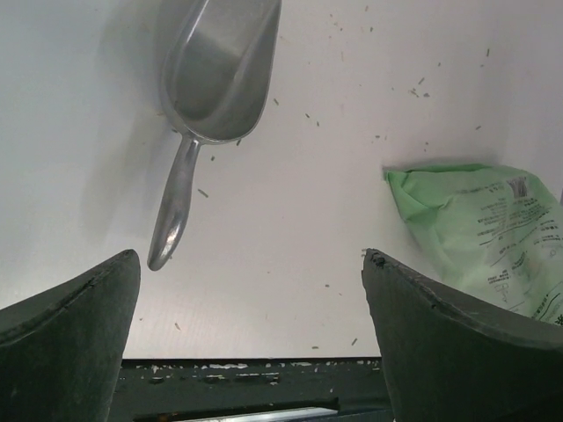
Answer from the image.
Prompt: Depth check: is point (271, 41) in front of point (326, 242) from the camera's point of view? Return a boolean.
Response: true

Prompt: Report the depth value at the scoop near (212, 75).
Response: 11.7 in

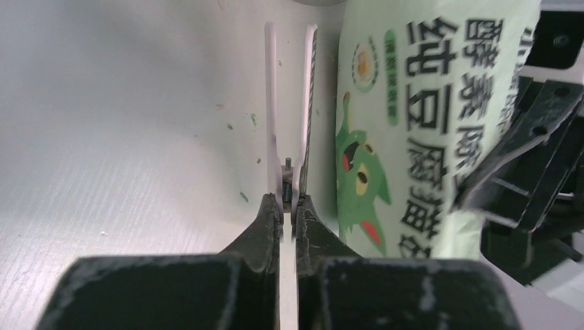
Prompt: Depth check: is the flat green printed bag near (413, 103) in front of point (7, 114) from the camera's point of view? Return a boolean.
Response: false

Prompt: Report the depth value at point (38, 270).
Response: 5.3 in

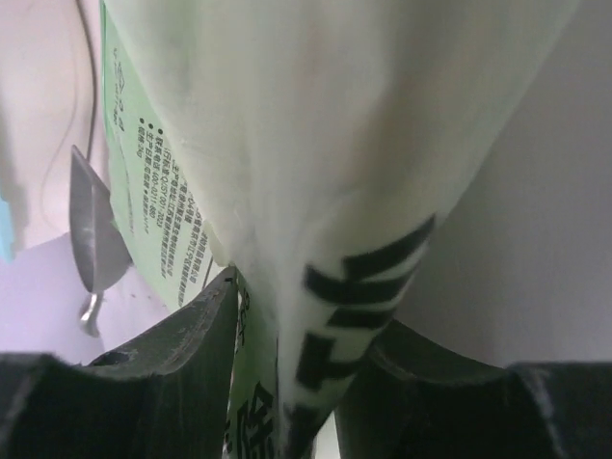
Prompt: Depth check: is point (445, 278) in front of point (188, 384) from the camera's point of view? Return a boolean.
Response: false

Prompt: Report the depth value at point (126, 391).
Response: 1.7 in

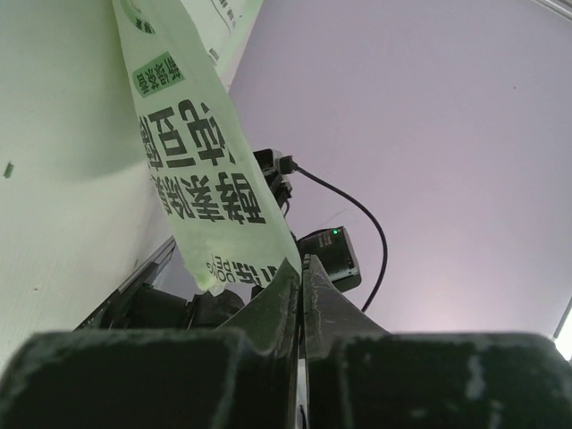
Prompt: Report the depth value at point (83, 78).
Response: 6.8 in

